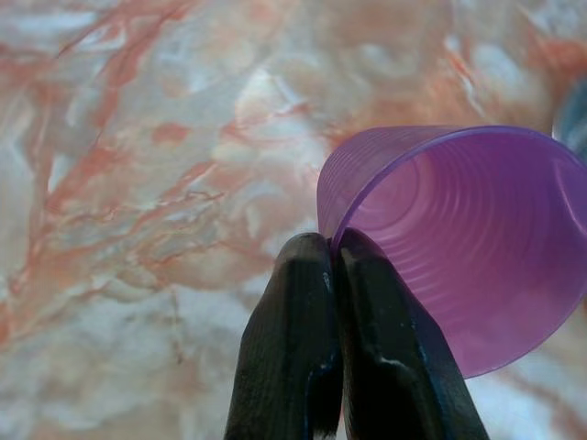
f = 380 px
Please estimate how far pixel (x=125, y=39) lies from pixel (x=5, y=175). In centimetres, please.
13.9

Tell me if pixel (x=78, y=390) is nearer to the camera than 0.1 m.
Nope.

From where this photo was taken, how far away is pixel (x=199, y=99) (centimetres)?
27.7

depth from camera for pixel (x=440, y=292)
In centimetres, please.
14.9

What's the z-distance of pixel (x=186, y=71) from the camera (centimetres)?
28.6

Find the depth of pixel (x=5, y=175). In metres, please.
0.263

